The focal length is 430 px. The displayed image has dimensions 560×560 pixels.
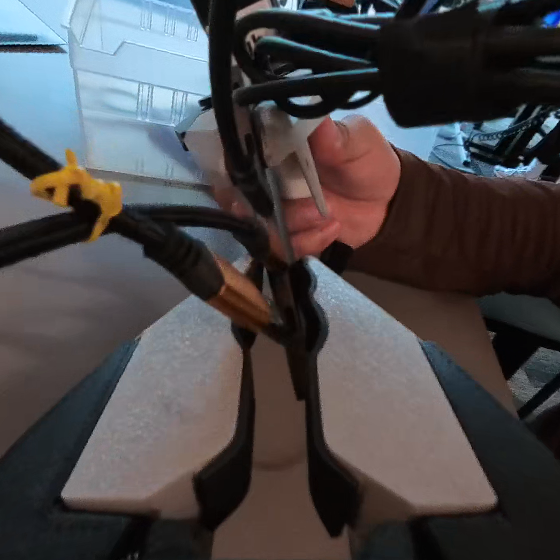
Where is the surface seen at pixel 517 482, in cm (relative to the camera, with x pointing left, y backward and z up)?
(-3.7, -6.5, -3.2)

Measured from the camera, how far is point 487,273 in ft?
1.216

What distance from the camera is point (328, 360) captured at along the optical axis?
91 millimetres

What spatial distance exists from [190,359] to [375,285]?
0.282m

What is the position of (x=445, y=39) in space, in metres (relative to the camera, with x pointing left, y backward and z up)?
(-0.035, -0.092, 0.049)

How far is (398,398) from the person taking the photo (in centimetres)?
8.0

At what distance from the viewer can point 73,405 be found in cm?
7.9

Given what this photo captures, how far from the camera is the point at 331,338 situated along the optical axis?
0.316 feet

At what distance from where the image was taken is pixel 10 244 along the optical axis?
65mm

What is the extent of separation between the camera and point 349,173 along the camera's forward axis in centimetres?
24.8

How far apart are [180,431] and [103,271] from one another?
0.726ft

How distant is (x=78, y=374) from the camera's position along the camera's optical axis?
8.56 inches

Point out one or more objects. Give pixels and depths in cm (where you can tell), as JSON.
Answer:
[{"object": "yellow tie", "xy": [84, 187]}, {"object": "gold-collared plug", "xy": [239, 304], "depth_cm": 9.6}]

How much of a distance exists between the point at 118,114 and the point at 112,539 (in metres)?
0.311
